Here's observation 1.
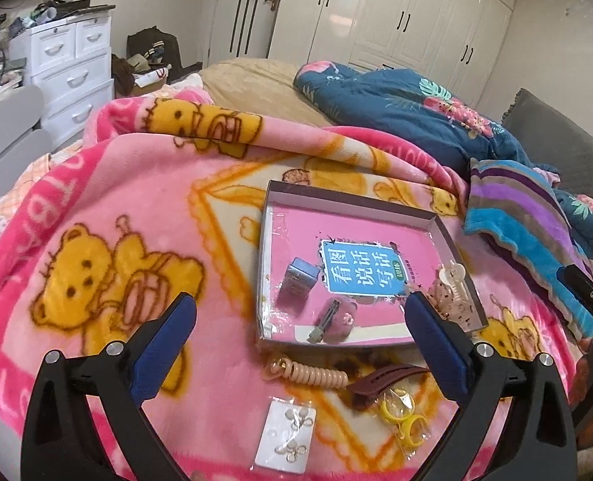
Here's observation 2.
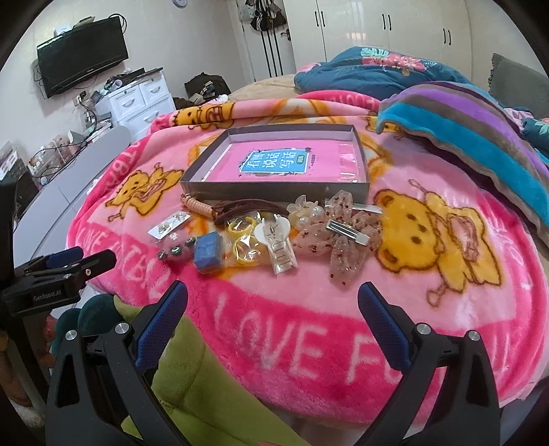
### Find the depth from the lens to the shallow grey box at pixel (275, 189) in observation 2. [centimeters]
about 29.9 cm

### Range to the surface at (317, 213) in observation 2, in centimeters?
about 26.1 cm

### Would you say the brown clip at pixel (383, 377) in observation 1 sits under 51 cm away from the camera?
yes

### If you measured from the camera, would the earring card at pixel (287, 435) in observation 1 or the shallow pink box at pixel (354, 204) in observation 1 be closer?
the earring card

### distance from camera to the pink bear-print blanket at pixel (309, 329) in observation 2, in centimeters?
about 18.0 cm

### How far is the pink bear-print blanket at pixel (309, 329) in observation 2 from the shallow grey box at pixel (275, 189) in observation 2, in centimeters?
about 19.5 cm

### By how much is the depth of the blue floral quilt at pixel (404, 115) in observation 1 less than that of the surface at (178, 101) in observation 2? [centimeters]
90.7 cm

